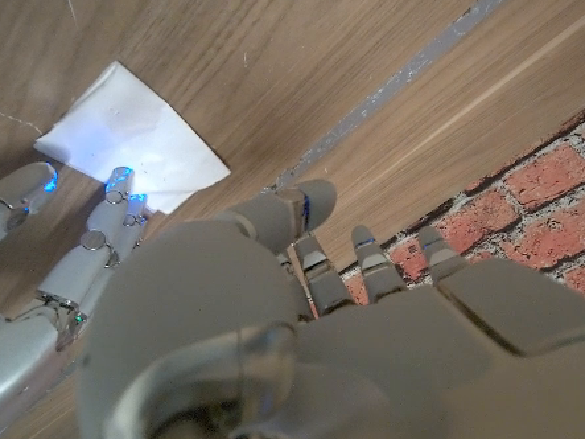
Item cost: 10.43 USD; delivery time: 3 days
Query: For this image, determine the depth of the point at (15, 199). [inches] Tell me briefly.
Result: The depth of the point at (15, 199) is 6.1 inches.
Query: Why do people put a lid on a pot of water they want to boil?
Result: A lid traps heat so the water boils faster.
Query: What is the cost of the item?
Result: The item costs 10.43 USD.
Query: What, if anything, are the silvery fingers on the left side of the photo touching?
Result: They appear to be touching a white sheet.
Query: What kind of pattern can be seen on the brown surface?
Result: It has a streaky wood-grain pattern.
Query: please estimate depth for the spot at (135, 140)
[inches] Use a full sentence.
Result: The spot at (135, 140) has a depth from the camera of 7.9 inches.
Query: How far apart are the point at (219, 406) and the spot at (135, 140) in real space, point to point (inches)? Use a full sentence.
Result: In the real scene, the point at (219, 406) and the spot at (135, 140) are separated by 7.6 inches, point to point.
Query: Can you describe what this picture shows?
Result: A close-up view shows grey and silver robotic hands over a wooden surface with a white sheet on it, beside an area of red brick.
